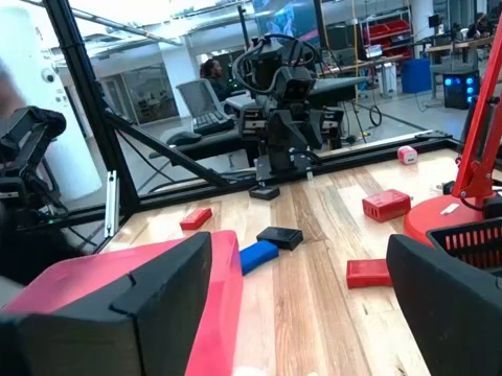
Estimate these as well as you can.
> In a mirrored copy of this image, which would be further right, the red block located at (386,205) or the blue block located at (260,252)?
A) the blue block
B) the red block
A
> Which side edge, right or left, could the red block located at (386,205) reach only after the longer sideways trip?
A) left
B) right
A
